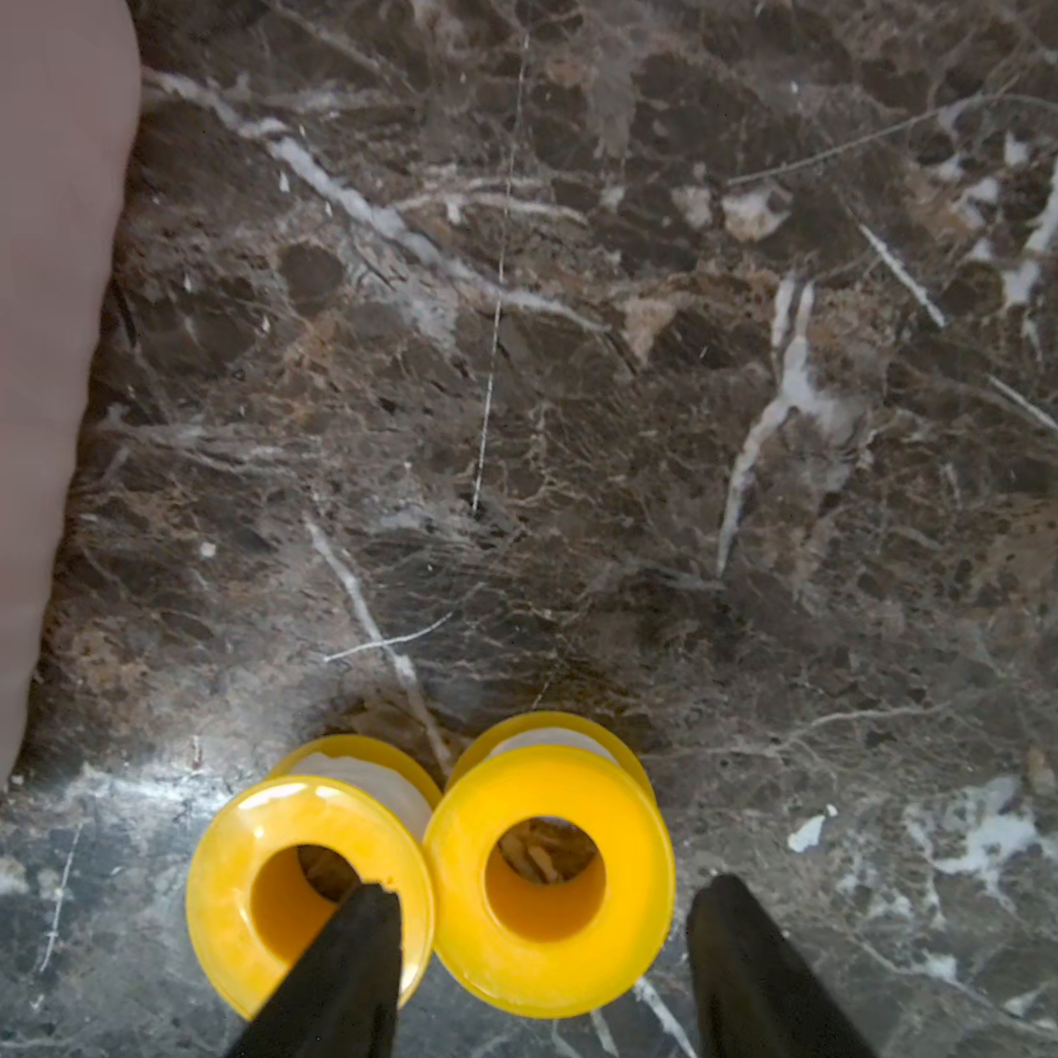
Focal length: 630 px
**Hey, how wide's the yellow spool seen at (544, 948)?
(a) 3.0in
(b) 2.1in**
b

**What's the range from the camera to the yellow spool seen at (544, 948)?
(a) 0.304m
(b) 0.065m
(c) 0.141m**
c

